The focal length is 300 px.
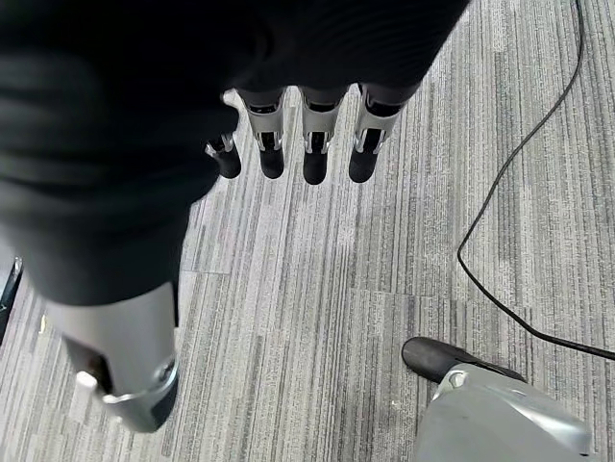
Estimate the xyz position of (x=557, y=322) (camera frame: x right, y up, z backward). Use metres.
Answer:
(0.440, -0.128, -0.503)

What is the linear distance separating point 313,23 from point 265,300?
0.68 metres

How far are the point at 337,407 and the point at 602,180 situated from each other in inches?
25.01

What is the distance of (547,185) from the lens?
0.56m

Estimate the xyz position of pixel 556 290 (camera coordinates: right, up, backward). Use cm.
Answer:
(44.8, -7.6, -51.5)

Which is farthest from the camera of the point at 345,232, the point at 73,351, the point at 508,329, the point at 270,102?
the point at 345,232

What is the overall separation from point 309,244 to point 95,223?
0.65 metres

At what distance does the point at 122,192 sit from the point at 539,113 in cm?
79.1

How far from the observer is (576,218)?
533 mm

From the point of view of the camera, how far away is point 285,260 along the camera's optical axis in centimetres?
72.6

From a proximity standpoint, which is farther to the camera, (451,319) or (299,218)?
(299,218)

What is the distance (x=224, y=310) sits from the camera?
764 millimetres

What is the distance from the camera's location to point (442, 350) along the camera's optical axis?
0.53 meters

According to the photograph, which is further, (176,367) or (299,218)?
(299,218)

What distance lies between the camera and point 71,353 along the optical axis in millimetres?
76

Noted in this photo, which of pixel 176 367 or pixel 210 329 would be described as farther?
pixel 210 329

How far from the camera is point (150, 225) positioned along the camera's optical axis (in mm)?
70

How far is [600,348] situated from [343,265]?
1.436 ft

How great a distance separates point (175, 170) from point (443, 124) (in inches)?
28.97

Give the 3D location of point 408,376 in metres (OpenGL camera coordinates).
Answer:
(0.215, -0.243, -0.563)

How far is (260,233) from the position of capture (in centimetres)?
77.5

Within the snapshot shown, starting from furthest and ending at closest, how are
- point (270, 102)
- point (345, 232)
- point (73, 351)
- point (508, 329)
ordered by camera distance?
point (345, 232)
point (508, 329)
point (270, 102)
point (73, 351)

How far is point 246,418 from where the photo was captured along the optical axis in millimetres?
668
